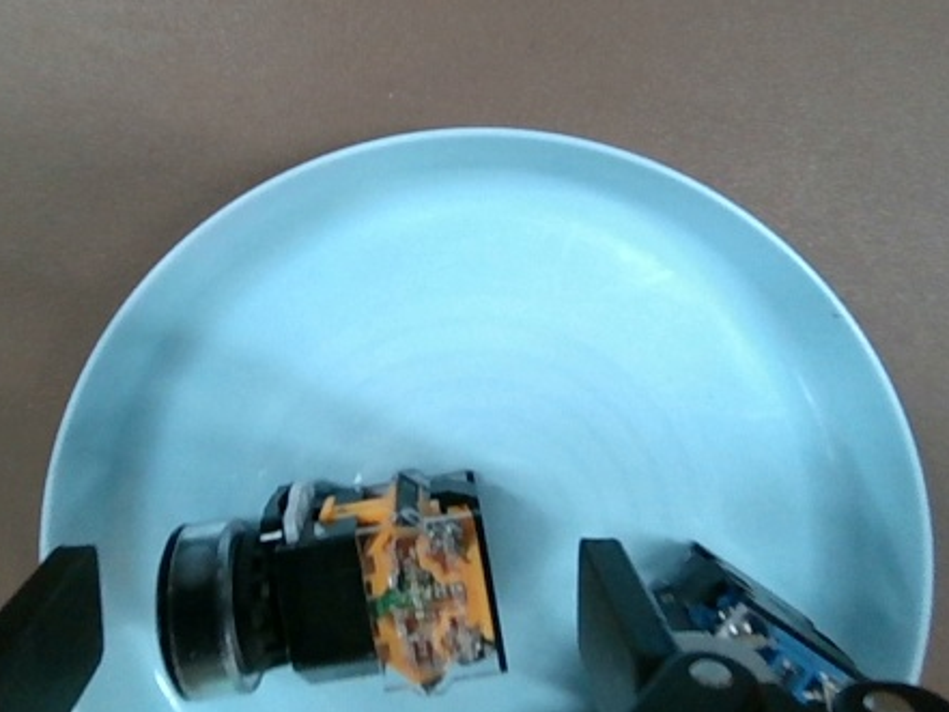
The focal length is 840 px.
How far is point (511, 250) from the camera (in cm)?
18.3
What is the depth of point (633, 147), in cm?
18.4
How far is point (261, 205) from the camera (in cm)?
17.2
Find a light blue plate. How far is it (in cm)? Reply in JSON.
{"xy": [534, 310], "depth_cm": 18.4}
